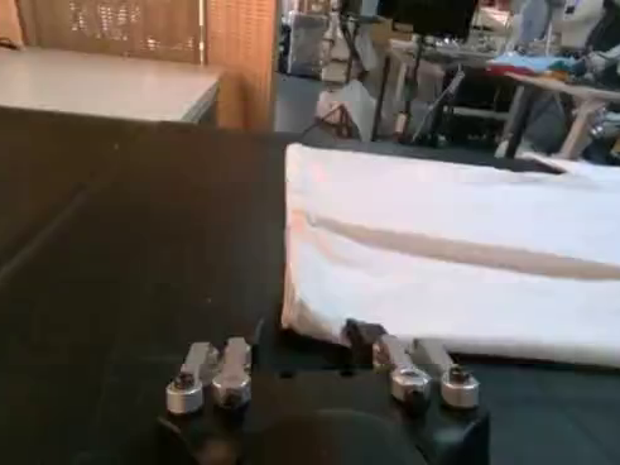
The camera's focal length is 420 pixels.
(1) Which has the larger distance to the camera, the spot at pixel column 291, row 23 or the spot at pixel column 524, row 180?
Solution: spot at pixel column 291, row 23
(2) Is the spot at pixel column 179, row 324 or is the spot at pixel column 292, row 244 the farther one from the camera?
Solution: spot at pixel column 292, row 244
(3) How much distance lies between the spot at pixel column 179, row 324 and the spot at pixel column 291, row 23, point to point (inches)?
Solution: 268
